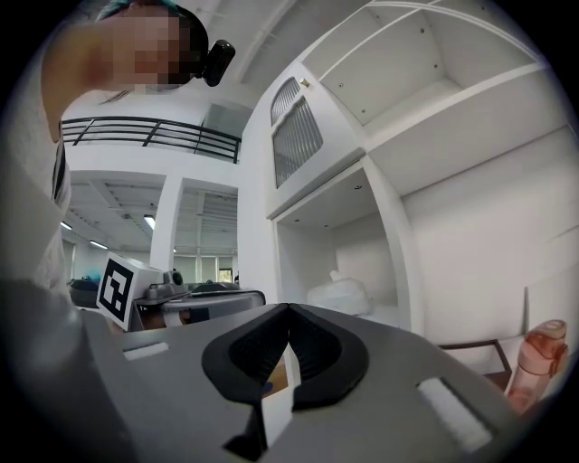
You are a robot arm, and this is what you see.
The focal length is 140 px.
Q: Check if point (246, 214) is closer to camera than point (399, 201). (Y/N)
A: N
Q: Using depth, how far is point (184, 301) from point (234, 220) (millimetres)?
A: Approximately 3293 mm.
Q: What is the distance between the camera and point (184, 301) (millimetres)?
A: The depth is 107 mm.
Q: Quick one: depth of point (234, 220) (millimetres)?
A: The camera is 3135 mm from point (234, 220).
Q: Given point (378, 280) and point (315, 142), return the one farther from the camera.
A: Point (378, 280) is further.
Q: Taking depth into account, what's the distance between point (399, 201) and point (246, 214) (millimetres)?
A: Just about 1380 mm.
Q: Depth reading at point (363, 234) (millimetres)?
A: I'd say 412 mm.
